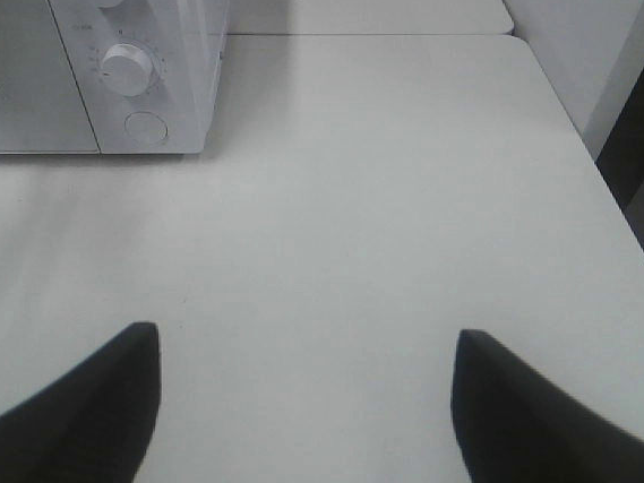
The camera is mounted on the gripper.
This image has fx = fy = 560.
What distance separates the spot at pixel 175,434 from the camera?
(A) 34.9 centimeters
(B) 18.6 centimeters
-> (A) 34.9 centimeters
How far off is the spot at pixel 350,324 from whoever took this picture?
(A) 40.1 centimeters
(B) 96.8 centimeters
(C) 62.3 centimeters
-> (A) 40.1 centimeters
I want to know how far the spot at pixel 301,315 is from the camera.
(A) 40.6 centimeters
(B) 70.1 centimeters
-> (A) 40.6 centimeters
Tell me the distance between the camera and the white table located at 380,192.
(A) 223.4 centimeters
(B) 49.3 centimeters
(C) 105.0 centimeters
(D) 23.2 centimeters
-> (B) 49.3 centimeters
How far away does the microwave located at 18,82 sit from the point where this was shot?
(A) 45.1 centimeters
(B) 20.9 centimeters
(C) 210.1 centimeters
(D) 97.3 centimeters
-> (A) 45.1 centimeters
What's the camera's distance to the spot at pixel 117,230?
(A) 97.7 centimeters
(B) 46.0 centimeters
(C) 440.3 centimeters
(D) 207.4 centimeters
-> (B) 46.0 centimeters
